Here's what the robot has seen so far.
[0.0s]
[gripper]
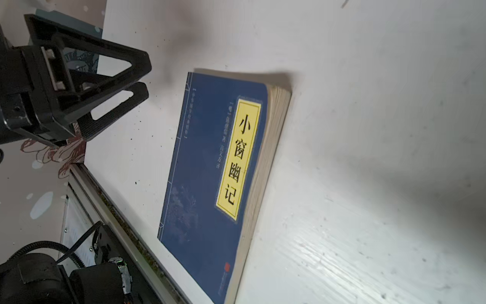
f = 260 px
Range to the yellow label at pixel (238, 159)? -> 21.6 centimetres
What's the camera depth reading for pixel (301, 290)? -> 18.7 centimetres
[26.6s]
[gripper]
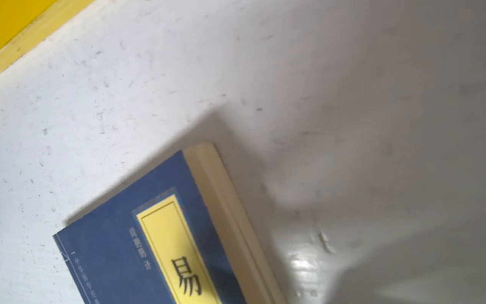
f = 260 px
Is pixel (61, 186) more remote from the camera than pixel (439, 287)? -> yes
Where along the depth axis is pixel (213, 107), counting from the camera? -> 10.5 centimetres
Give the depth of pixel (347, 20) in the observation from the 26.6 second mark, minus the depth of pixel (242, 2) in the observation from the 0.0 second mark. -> -16.0 centimetres
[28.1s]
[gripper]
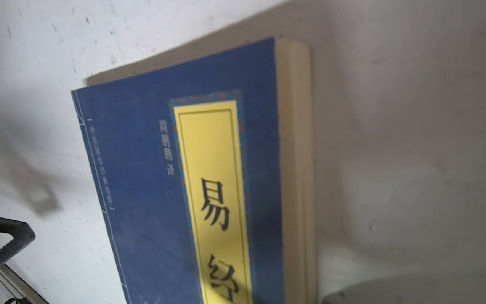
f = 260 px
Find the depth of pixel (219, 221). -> 8.8 centimetres
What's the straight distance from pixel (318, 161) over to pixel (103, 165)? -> 11.2 centimetres
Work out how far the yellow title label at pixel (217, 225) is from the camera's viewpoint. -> 8.9 centimetres
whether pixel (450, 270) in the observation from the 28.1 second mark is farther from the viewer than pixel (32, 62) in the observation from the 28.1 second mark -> no
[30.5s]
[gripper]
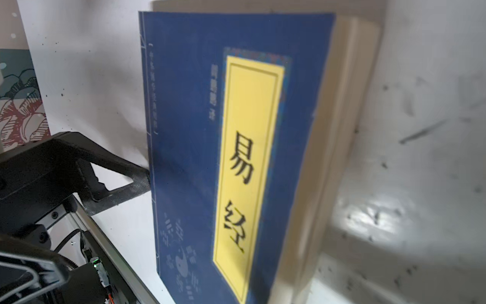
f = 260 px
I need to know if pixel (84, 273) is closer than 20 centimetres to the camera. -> no
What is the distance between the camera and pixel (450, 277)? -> 7.2 centimetres
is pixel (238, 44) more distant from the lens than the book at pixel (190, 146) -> no
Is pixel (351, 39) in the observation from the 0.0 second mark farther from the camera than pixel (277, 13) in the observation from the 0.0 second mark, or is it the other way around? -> pixel (277, 13) in the observation from the 0.0 second mark
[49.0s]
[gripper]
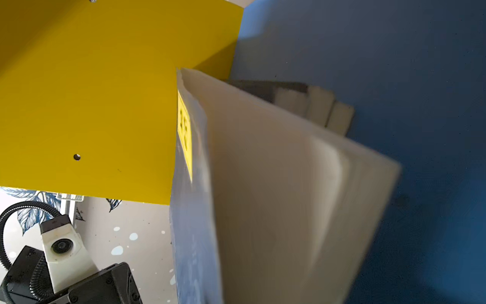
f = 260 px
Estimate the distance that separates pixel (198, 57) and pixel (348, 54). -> 17.5 centimetres
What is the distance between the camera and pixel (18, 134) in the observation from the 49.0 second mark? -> 22.0 centimetres
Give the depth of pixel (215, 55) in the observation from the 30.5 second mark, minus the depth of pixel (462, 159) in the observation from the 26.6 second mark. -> 2.3 centimetres
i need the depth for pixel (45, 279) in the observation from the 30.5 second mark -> 11.9 centimetres
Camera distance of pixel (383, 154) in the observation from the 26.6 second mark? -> 8.3 centimetres
